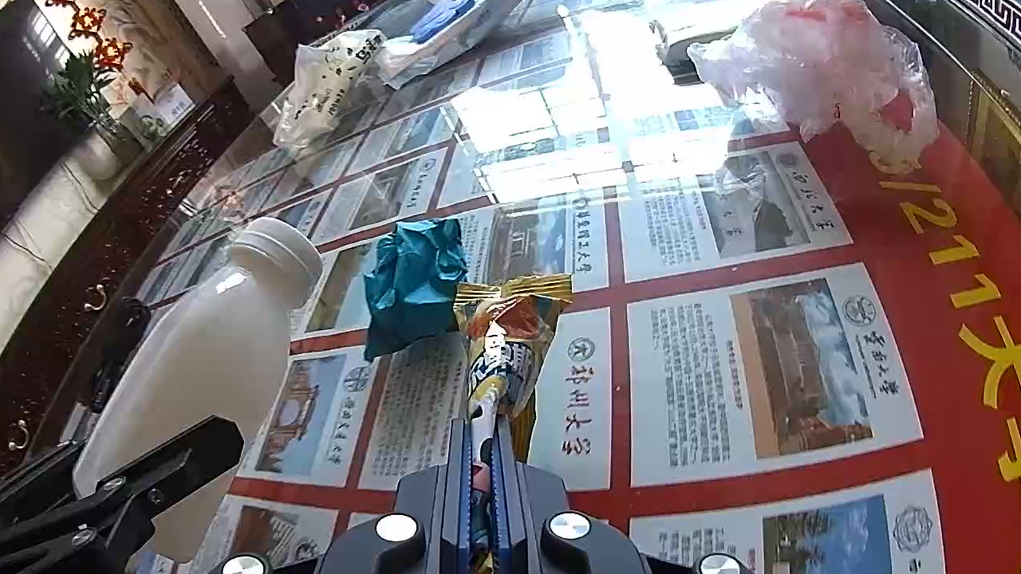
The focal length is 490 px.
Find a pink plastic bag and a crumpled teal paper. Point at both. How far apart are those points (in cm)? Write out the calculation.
Pink plastic bag: at (825, 62), depth: about 15.4 cm
Crumpled teal paper: at (415, 285), depth: about 19.7 cm
Offset across the image: about 20.6 cm
Depth offset = 19.7 - 15.4 = 4.3 cm
Total distance = sqrt(offset across the image^2 + depth offset^2) = sqrt(20.6^2 + 4.3^2) = 21.0 cm
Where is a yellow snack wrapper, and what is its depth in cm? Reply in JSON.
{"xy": [506, 349], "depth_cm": 13.5}
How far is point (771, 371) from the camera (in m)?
0.135
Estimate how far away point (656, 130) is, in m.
0.238
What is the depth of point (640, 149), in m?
0.234
